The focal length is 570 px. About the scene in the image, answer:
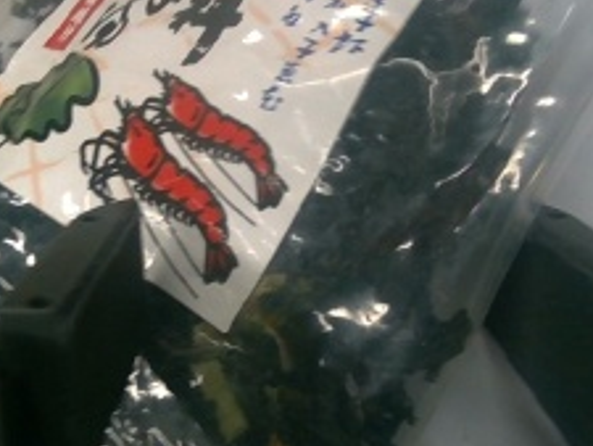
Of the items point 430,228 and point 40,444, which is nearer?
point 40,444

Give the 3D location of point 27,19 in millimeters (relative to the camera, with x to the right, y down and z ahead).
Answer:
(-74, -56, 151)

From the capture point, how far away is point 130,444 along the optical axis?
0.282 feet

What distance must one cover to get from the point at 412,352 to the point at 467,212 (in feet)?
0.076

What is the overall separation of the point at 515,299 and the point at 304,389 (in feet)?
0.110

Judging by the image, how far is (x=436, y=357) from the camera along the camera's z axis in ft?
0.293

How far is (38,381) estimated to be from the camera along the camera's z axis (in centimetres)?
6.2

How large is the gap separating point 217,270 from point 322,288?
0.71 inches

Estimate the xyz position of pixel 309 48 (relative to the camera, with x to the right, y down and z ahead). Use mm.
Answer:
(2, -32, 103)

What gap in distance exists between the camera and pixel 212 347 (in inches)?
3.64

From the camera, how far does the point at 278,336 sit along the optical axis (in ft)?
0.297

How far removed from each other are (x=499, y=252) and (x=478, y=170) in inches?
0.59

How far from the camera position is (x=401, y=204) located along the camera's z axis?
3.60 inches

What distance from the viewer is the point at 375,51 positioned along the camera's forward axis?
9.9 cm

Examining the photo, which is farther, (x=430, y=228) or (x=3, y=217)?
(x=3, y=217)

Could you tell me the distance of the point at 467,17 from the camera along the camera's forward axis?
0.099 metres

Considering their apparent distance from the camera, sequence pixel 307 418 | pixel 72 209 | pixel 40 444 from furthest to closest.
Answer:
1. pixel 72 209
2. pixel 307 418
3. pixel 40 444

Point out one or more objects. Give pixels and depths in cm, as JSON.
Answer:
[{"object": "bag", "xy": [341, 186], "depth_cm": 9.4}]
